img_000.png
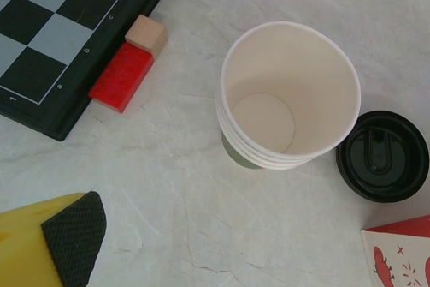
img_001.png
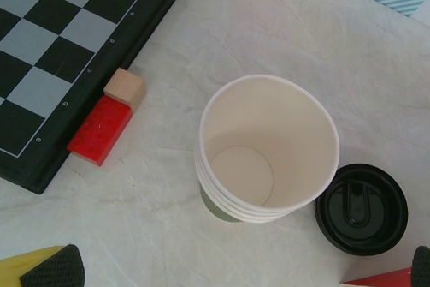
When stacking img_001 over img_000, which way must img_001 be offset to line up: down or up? up
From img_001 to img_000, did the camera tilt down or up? down
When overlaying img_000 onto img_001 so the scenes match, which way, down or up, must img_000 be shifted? down
